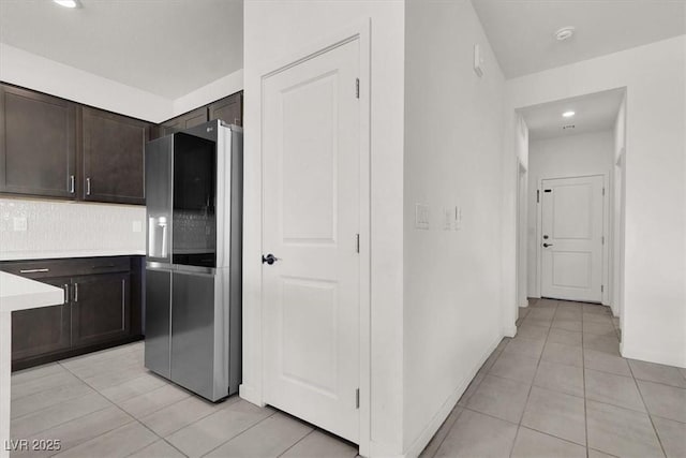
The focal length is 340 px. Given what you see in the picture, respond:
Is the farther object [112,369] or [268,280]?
[112,369]

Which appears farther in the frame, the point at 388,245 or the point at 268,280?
the point at 268,280

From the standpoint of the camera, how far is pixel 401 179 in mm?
1524

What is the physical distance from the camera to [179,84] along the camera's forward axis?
12.5 ft

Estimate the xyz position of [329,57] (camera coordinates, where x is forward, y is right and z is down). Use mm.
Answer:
(1814, -72, -920)

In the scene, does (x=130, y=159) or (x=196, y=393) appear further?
(x=130, y=159)

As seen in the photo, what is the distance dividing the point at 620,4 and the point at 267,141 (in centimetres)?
276

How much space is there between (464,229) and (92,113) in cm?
370

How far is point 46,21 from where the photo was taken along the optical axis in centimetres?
270

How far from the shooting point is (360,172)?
1.67 m

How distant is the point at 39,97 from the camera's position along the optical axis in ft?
10.0

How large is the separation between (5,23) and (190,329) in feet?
9.53

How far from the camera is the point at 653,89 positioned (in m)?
2.96

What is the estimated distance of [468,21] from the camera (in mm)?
2428

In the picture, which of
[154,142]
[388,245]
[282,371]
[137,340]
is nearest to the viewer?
[388,245]

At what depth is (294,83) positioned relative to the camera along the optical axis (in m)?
1.98

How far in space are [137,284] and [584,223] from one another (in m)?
6.27

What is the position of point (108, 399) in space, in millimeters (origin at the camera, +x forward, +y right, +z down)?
(2229, -1544, 1123)

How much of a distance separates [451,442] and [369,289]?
0.94m

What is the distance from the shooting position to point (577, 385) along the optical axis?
243 centimetres

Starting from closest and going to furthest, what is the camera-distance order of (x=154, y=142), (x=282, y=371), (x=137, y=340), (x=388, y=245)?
(x=388, y=245), (x=282, y=371), (x=154, y=142), (x=137, y=340)

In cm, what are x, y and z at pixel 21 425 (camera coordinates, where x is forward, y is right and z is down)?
(193, -184, 112)

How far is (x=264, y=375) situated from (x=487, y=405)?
4.64 feet
